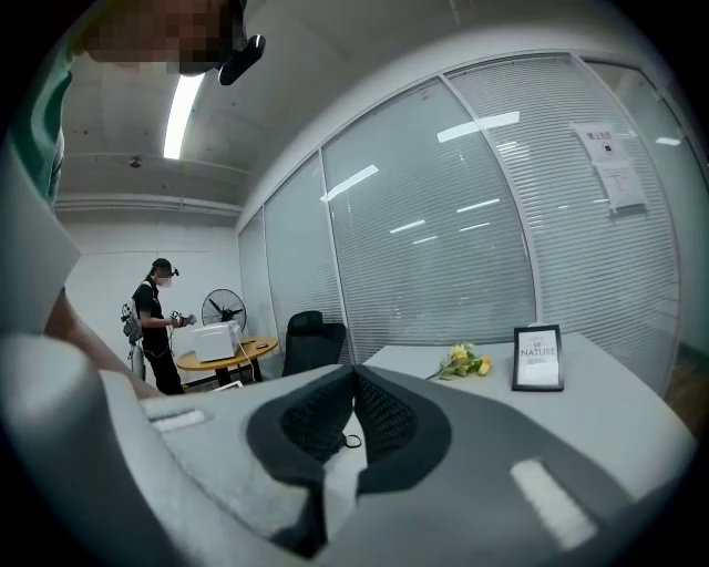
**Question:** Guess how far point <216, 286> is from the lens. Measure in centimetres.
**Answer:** 230.1 cm

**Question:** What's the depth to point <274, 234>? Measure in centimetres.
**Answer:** 174.8 cm

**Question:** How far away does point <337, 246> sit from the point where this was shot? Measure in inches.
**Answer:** 47.1 in

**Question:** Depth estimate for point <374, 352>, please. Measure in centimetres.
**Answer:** 106.1 cm

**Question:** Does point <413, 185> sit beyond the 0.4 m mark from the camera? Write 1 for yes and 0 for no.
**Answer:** 1

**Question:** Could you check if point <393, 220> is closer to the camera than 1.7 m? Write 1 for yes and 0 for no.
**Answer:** 1

